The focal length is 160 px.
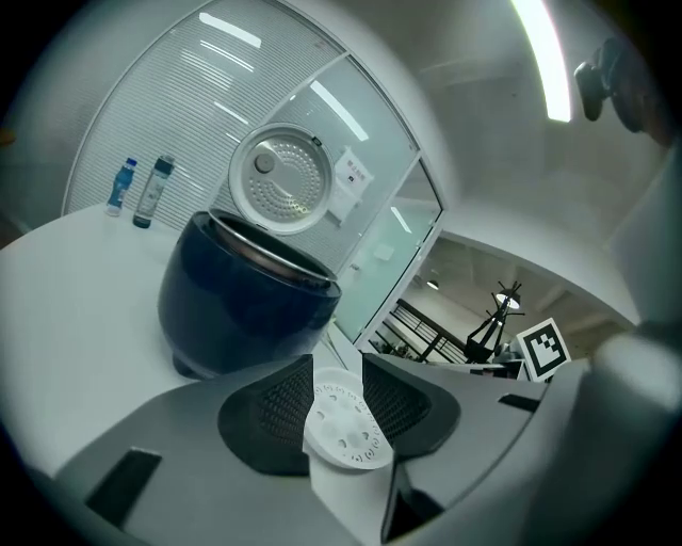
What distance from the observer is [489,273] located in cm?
278.1

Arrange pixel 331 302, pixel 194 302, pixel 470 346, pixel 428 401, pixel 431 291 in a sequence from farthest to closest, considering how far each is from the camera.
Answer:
pixel 431 291 > pixel 470 346 > pixel 331 302 > pixel 194 302 > pixel 428 401

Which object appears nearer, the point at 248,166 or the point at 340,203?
the point at 248,166

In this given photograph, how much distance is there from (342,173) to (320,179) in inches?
32.33

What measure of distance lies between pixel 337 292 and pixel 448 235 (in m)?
2.38

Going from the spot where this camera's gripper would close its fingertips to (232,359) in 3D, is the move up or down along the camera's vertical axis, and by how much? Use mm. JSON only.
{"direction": "down", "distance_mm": 43}

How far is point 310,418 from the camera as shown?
22.1 cm

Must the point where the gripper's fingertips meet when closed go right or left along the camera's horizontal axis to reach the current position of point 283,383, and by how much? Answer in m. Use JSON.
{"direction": "left", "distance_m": 0.034}

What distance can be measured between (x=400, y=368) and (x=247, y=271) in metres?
0.14

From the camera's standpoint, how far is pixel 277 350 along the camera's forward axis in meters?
0.17

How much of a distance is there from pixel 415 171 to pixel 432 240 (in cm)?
93.0

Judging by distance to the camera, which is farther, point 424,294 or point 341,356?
point 424,294

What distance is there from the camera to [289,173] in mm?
342

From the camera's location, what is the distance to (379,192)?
4.249 feet

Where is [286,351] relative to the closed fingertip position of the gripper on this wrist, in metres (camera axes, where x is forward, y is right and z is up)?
(0.072, -0.073, -0.041)

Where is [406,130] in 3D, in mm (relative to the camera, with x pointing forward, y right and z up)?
(1135, 621, 1341)

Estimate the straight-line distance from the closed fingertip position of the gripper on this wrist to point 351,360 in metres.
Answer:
0.43

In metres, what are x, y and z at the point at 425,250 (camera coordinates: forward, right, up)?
(1.966, 1.135, 0.330)

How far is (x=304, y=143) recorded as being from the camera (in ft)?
1.07

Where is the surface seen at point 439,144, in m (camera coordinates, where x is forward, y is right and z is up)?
(1.356, 1.133, 1.482)

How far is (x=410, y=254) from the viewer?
2006 millimetres

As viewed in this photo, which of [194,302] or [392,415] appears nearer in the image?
[392,415]

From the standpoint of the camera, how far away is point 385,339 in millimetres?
2155

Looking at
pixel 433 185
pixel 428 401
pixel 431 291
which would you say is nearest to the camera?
pixel 428 401

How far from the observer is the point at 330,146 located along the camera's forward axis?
944 mm

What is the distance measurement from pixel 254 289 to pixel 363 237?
4.430ft

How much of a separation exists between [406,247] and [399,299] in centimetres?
72.2
